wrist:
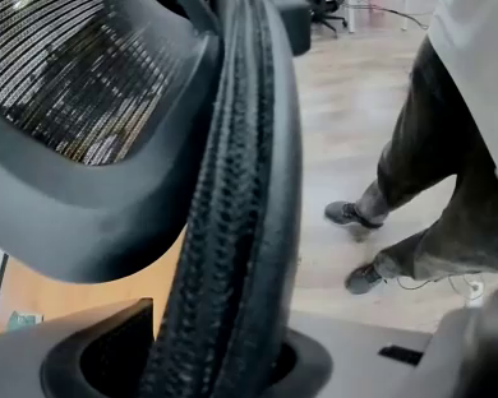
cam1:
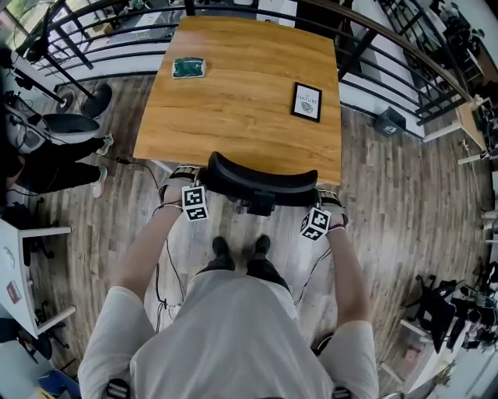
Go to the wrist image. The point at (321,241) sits 101cm from the camera.
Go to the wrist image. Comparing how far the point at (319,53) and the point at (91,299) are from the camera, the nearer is the point at (91,299).
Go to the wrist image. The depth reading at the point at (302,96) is 149cm.
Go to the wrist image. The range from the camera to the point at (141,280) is 29cm.
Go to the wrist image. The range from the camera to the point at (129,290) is 29cm.
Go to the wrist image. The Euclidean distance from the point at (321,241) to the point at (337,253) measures 10cm.
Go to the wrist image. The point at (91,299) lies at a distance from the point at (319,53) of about 246cm.
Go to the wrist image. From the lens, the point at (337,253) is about 97cm away.
